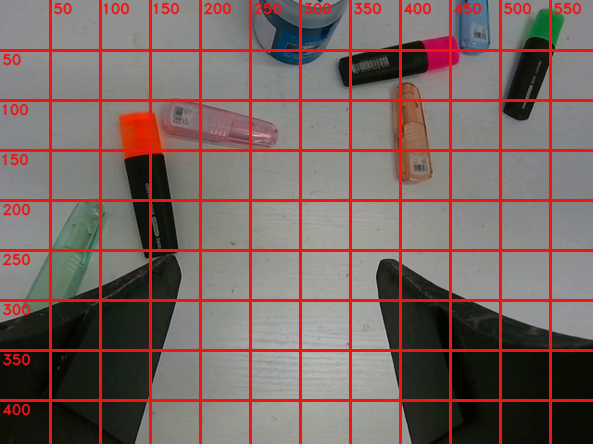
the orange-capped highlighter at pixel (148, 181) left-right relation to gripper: Left
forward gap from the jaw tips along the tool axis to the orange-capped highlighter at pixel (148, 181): 4.1 inches
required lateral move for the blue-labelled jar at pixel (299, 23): Right
